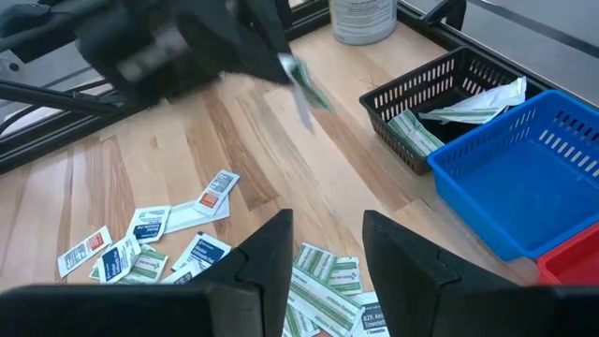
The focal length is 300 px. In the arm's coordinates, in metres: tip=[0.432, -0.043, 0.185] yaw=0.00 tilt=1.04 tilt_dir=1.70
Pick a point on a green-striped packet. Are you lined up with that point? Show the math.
Green-striped packet: pixel (343, 280)
Going straight down, the gripper lands at: (360, 327)
Error right in the image ≈ -0.011 m
Error up in the image ≈ 0.041 m
Image right, in the arm's axes = (cos(yaw), sin(yaw)) = (cos(0.00), sin(0.00)) = (1.000, 0.000)
Image up, in the arm's axes = (-sin(yaw), cos(yaw)) = (0.000, 1.000)
Move = error right × image right + error up × image up = -0.011 × (1.000, 0.000) + 0.041 × (0.000, 1.000) = (-0.011, 0.041) m
Goal = tip + move = (0.432, -0.043) + (-0.011, 0.041) = (0.421, -0.002) m
Length of the move = √((-0.011)² + 0.041²) = 0.042 m
Lined up (within 0.02 m)? 0.042 ≥ 0.02, so no
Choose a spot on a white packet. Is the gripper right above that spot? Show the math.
White packet: pixel (98, 240)
Going straight down, the gripper lands at: (360, 327)
Error right in the image ≈ -0.304 m
Error up in the image ≈ 0.105 m
Image right, in the arm's axes = (cos(yaw), sin(yaw)) = (cos(0.00), sin(0.00)) = (1.000, 0.000)
Image up, in the arm's axes = (-sin(yaw), cos(yaw)) = (0.000, 1.000)
Move = error right × image right + error up × image up = -0.304 × (1.000, 0.000) + 0.105 × (0.000, 1.000) = (-0.304, 0.105) m
Goal = tip + move = (0.432, -0.043) + (-0.304, 0.105) = (0.128, 0.062) m
Length of the move = √((-0.304)² + 0.105²) = 0.322 m
Lined up (within 0.02 m)? 0.322 ≥ 0.02, so no
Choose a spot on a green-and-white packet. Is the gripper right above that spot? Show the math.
Green-and-white packet: pixel (329, 309)
Going straight down, the gripper lands at: (360, 327)
Error right in the image ≈ -0.025 m
Error up in the image ≈ 0.016 m
Image right, in the arm's axes = (cos(yaw), sin(yaw)) = (cos(0.00), sin(0.00)) = (1.000, 0.000)
Image up, in the arm's axes = (-sin(yaw), cos(yaw)) = (0.000, 1.000)
Move = error right × image right + error up × image up = -0.025 × (1.000, 0.000) + 0.016 × (0.000, 1.000) = (-0.025, 0.016) m
Goal = tip + move = (0.432, -0.043) + (-0.025, 0.016) = (0.407, -0.027) m
Length of the move = √((-0.025)² + 0.016²) = 0.030 m
Lined up (within 0.02 m)? 0.030 ≥ 0.02, so no
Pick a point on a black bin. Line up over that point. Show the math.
Black bin: pixel (462, 74)
Going straight down, the gripper lands at: (360, 327)
Error right in the image ≈ 0.161 m
Error up in the image ≈ 0.274 m
Image right, in the arm's axes = (cos(yaw), sin(yaw)) = (cos(0.00), sin(0.00)) = (1.000, 0.000)
Image up, in the arm's axes = (-sin(yaw), cos(yaw)) = (0.000, 1.000)
Move = error right × image right + error up × image up = 0.161 × (1.000, 0.000) + 0.274 × (0.000, 1.000) = (0.161, 0.274) m
Goal = tip + move = (0.432, -0.043) + (0.161, 0.274) = (0.593, 0.231) m
Length of the move = √(0.161² + 0.274²) = 0.318 m
Lined up to begin with (within 0.02 m)? 0.318 ≥ 0.02, so no
